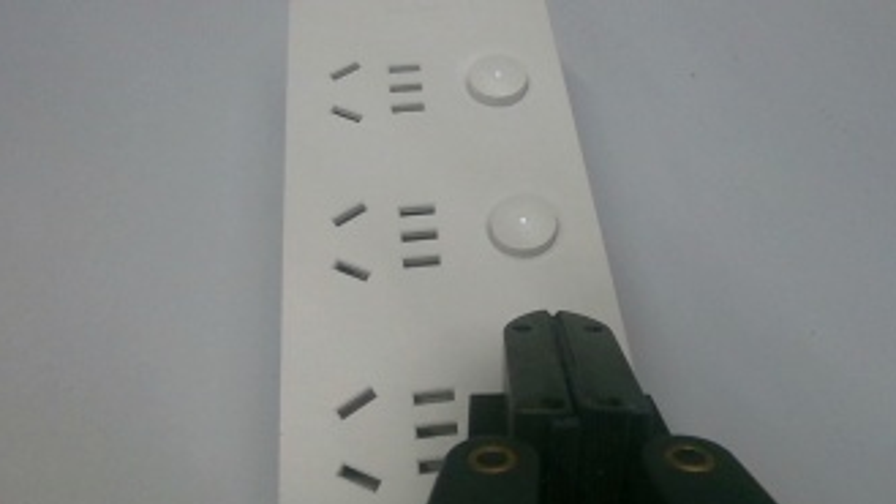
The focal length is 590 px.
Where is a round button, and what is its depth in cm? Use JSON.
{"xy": [524, 224], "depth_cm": 12.6}
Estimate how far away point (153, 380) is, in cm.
14.3
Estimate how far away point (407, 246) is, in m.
0.124
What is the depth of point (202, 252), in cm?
15.8
